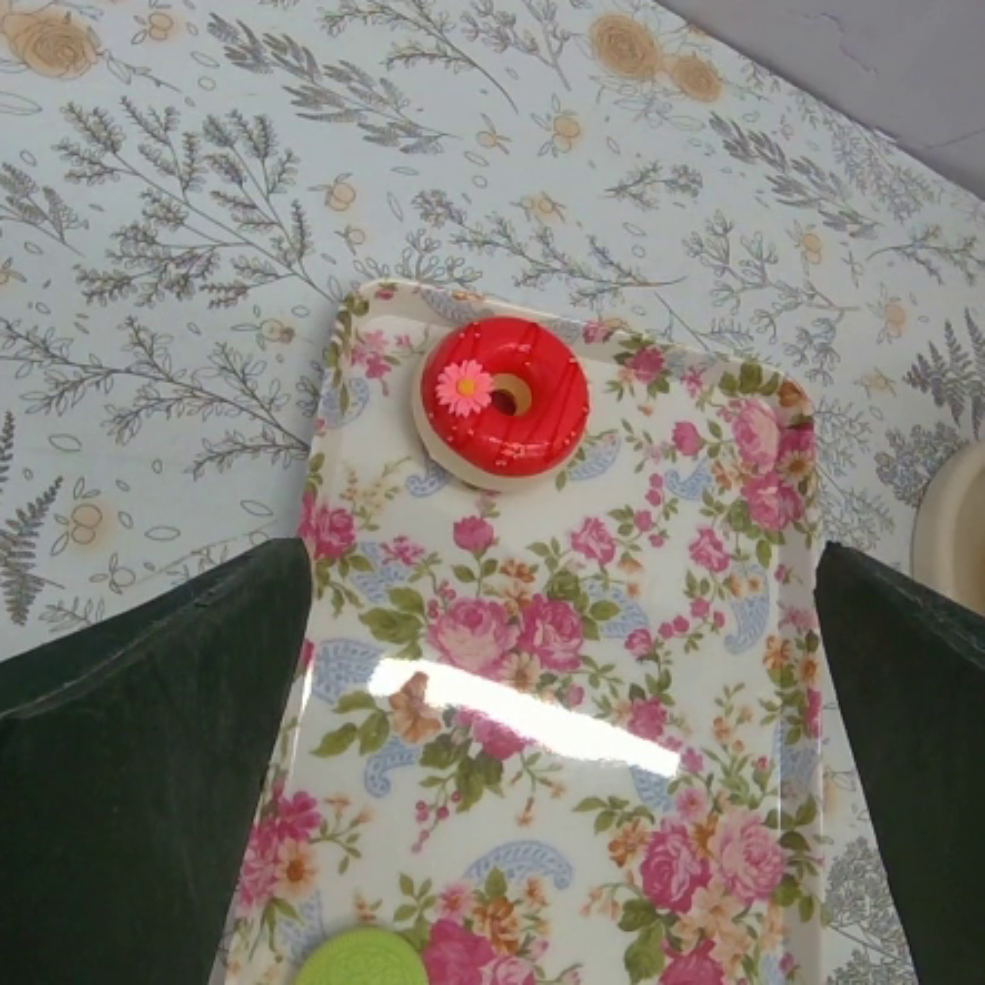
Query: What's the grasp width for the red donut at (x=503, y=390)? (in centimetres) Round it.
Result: 7 cm.
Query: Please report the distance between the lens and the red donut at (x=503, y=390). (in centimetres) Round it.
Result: 33 cm.
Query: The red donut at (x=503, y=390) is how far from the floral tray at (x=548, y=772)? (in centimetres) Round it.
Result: 14 cm.
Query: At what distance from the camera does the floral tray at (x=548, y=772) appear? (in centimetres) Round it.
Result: 32 cm.
